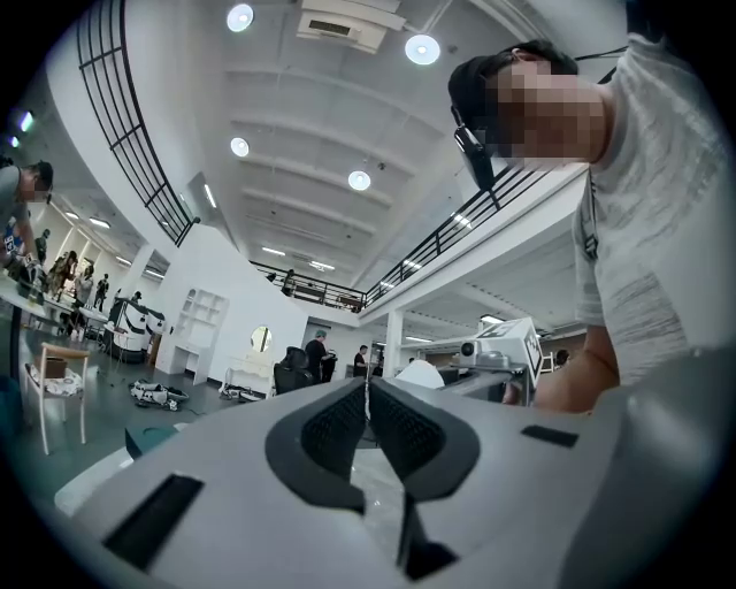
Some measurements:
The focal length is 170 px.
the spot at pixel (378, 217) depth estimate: 5.85 m
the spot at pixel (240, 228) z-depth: 6.01 m
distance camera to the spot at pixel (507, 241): 1.53 m
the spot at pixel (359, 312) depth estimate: 6.07 m
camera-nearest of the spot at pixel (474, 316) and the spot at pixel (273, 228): the spot at pixel (474, 316)
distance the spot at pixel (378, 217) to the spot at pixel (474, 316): 4.45 m
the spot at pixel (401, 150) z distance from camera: 3.66 m
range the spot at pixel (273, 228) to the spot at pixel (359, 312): 5.09 m
